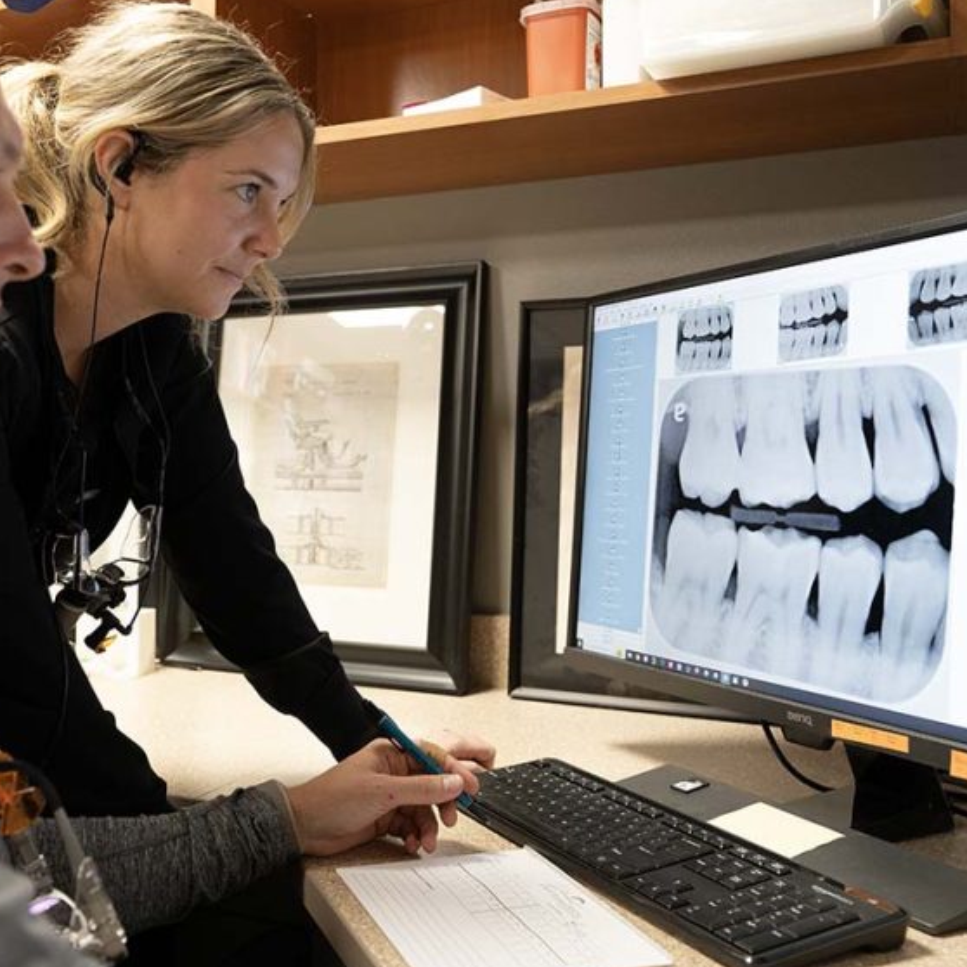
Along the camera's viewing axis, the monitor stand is 1.222 m out.
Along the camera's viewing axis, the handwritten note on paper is 1.113 m out.
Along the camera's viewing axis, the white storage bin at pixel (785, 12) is 1.508 m out.
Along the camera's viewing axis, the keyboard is 1.160 m out.
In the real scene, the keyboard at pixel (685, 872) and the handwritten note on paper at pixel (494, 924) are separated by 0.151 m, point to point.
